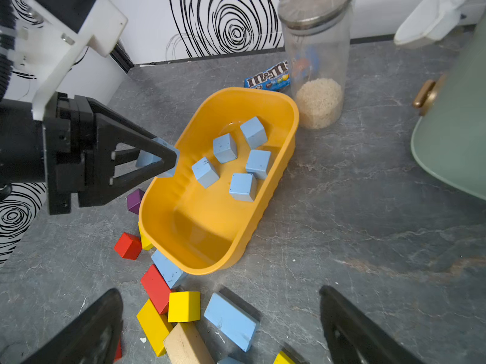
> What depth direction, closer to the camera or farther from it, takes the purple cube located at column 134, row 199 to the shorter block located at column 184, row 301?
Closer.
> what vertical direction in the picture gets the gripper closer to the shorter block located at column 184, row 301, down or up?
Down.
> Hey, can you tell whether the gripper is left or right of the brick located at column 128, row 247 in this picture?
Right.
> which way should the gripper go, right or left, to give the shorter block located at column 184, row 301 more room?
Right.
